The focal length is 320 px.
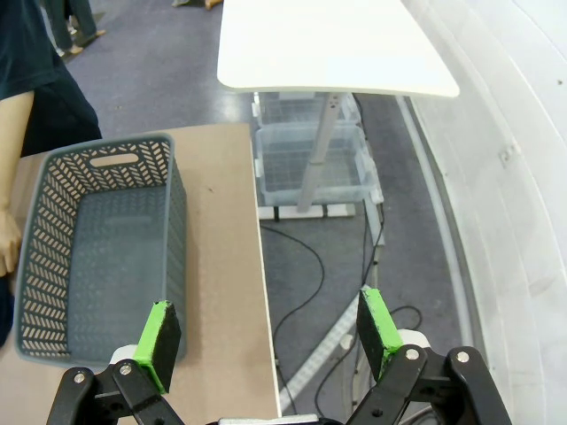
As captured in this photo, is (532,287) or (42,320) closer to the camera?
(42,320)

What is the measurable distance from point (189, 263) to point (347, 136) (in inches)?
51.83

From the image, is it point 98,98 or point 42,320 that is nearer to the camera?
point 42,320

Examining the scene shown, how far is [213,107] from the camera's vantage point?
67.50 inches

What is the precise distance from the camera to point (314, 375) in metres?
1.198

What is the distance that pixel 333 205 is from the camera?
1.472m

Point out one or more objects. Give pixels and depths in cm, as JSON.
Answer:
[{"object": "white table", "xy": [328, 45], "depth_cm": 70.2}]

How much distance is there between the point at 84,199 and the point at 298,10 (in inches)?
28.99

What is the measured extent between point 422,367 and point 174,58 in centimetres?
227.1

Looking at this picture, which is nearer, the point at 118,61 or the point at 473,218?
the point at 473,218

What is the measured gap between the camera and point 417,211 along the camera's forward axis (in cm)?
152.6

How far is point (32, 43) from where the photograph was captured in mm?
430

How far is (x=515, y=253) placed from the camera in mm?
1019

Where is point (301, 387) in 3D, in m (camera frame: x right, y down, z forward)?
(0.073, 0.667, 1.173)

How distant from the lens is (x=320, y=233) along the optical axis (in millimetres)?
1445

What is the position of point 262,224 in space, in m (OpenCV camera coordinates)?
(-0.094, 0.015, 1.448)

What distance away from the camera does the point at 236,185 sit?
0.520 meters

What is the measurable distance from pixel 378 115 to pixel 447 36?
2.109 ft
